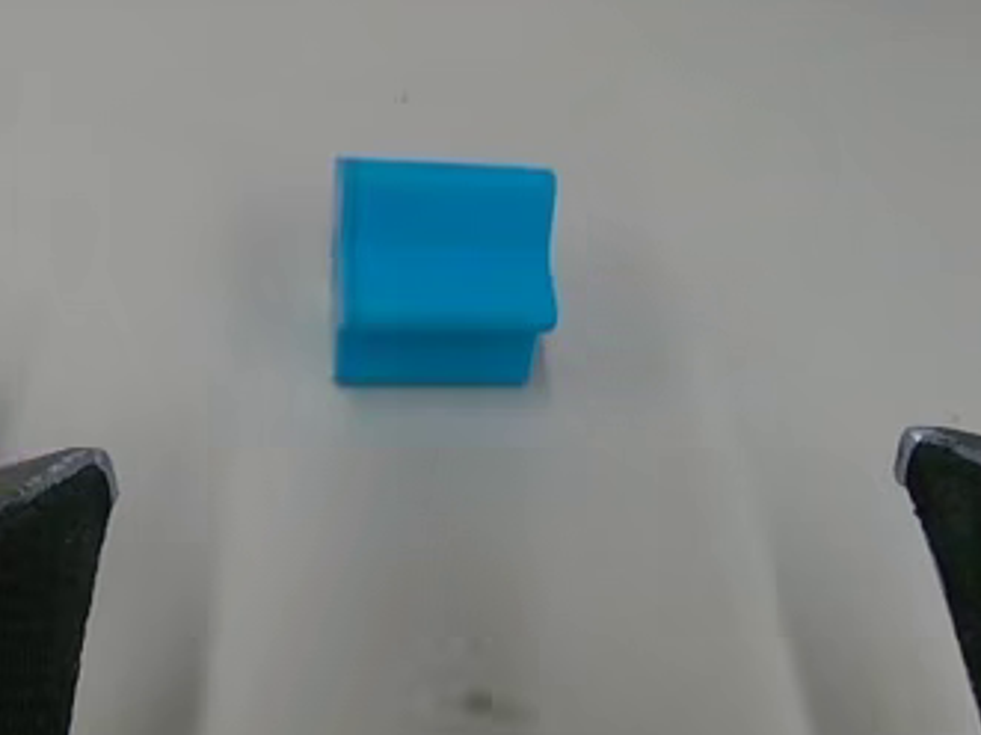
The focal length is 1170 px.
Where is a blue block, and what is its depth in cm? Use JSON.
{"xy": [443, 271], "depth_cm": 15.5}
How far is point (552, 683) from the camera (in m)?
0.14
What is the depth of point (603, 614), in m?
0.14
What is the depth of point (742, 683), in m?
0.14
